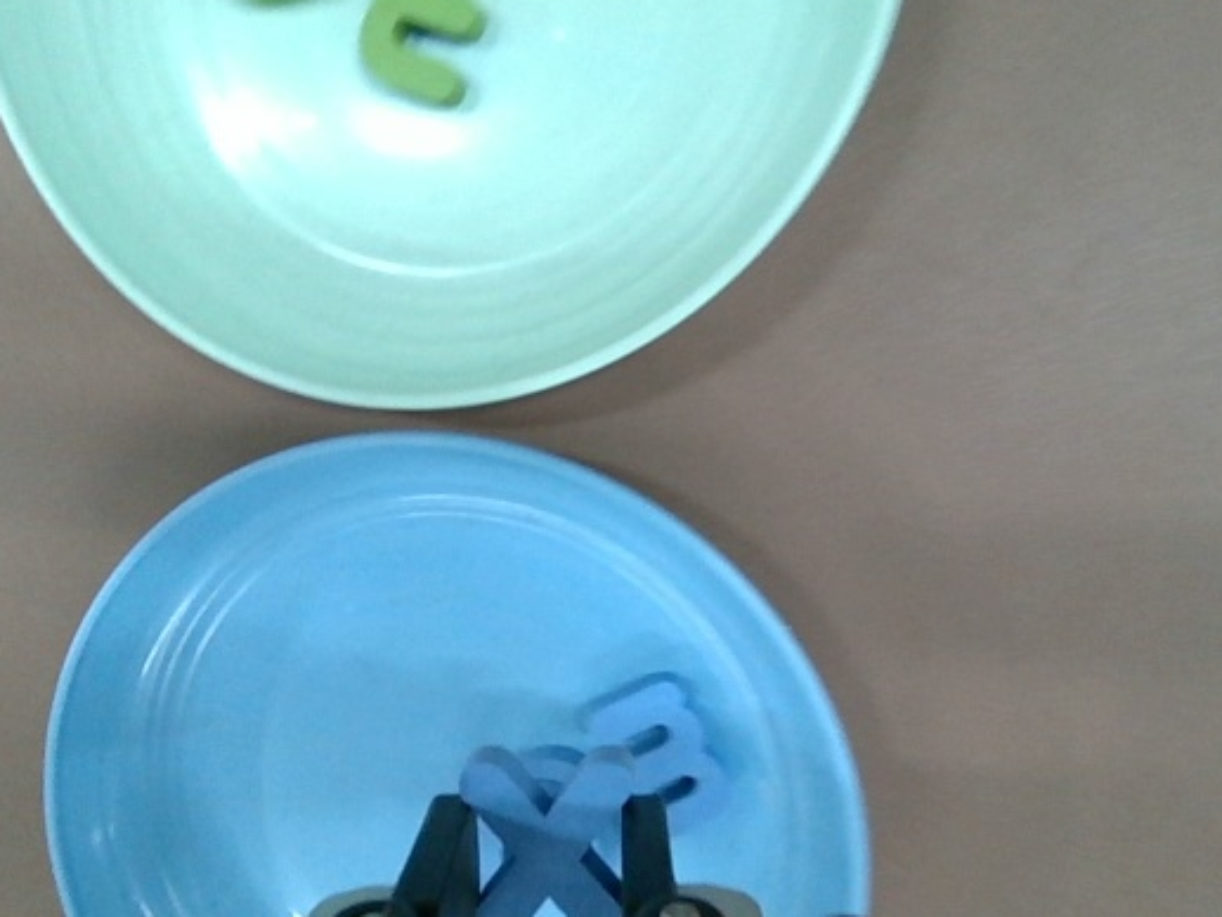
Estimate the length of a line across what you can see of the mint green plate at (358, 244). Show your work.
Real span ≈ 17.1 cm
Edge pixels: (31, 172), (819, 172)
Span in pixels = 819 − 31 = 788 px
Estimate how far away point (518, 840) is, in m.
0.150
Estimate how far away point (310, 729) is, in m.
0.249
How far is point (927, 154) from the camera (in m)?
0.205
